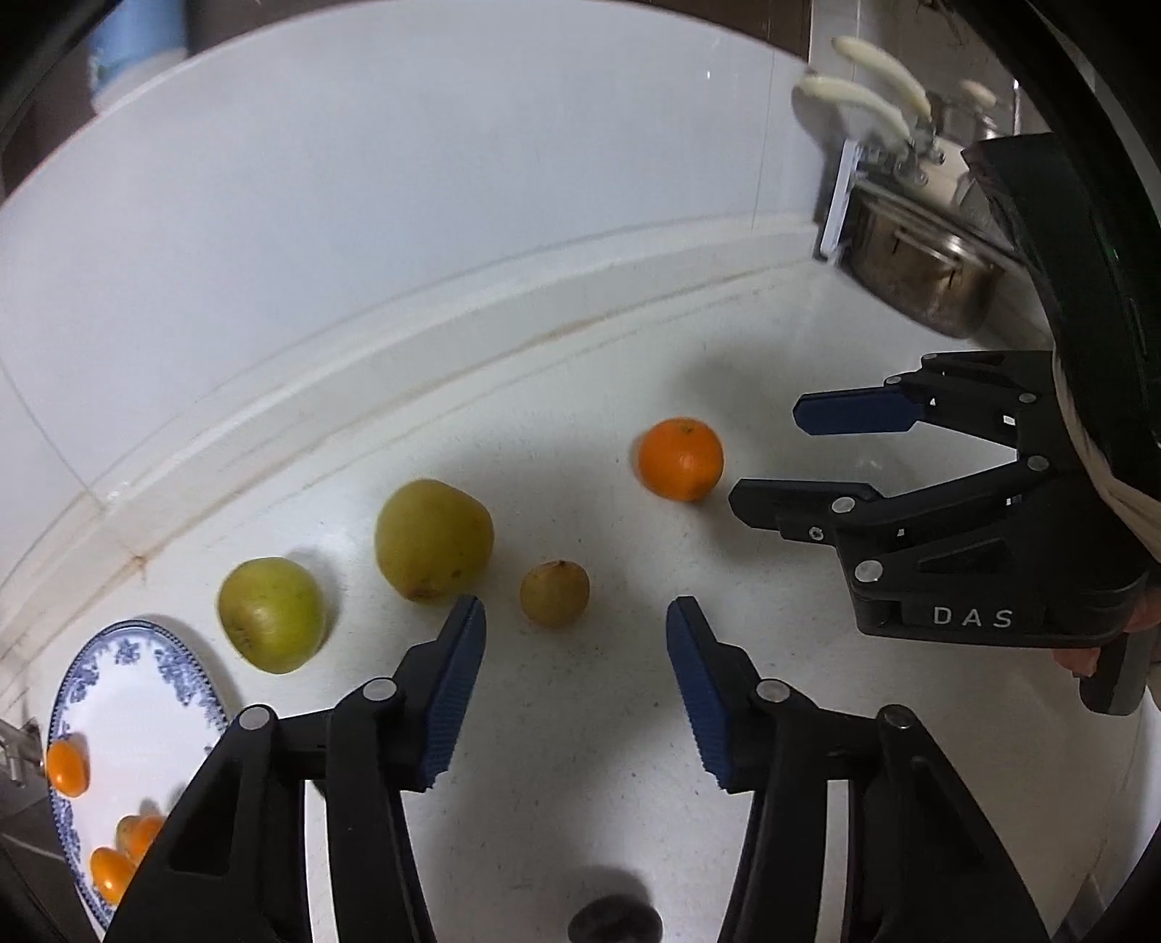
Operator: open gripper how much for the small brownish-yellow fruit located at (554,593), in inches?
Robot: 1.0 inches
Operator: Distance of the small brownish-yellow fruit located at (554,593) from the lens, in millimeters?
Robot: 159 millimeters
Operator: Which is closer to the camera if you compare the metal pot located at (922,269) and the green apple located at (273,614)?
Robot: The green apple
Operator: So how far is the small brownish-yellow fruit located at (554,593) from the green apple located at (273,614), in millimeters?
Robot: 107 millimeters
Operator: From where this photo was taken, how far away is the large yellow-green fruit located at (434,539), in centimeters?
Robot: 15.2 centimeters
